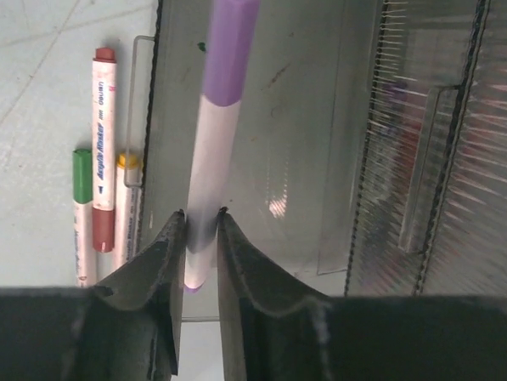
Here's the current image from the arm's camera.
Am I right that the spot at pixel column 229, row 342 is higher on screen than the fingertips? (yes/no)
No.
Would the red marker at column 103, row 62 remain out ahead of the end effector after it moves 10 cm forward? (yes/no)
No.
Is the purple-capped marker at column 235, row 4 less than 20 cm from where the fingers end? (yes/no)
Yes.
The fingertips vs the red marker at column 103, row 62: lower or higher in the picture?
The fingertips are lower in the picture.
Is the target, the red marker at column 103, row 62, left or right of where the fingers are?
Confirmed: left.
